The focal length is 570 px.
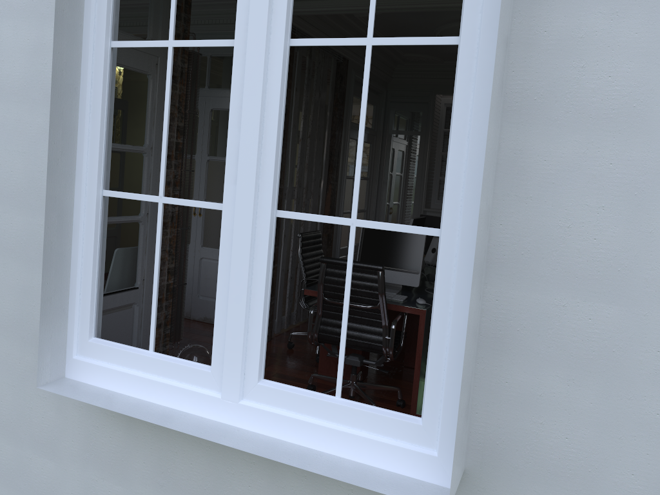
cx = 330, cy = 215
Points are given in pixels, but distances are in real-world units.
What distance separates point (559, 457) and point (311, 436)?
73 cm

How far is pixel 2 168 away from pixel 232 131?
4.10ft

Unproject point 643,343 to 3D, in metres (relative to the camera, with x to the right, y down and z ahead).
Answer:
(0.85, 0.35, 1.54)

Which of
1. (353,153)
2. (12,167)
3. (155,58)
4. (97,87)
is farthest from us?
(353,153)

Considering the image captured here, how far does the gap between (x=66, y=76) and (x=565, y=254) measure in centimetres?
178

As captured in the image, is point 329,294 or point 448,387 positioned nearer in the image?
point 448,387

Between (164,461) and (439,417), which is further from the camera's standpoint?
(164,461)

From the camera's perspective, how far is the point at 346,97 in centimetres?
620

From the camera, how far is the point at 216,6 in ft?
17.2

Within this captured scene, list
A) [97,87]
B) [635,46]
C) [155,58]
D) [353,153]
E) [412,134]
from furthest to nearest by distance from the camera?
[412,134], [353,153], [155,58], [97,87], [635,46]

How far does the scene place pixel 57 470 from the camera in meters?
2.41

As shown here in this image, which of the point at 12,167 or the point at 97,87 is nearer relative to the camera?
the point at 97,87

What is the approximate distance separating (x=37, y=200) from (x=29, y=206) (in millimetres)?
56

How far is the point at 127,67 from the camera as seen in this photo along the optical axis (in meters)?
3.35

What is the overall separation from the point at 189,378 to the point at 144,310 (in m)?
1.84

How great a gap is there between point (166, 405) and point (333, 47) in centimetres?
437

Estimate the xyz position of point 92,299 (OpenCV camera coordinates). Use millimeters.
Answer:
(-896, 316, 2154)

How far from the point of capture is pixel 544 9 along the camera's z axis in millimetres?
1611

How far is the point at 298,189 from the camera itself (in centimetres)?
544

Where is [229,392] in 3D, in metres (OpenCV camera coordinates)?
(-0.33, 0.59, 1.90)

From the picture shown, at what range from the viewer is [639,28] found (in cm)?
152

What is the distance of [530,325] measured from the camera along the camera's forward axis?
1.66 meters

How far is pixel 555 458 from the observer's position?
5.38ft
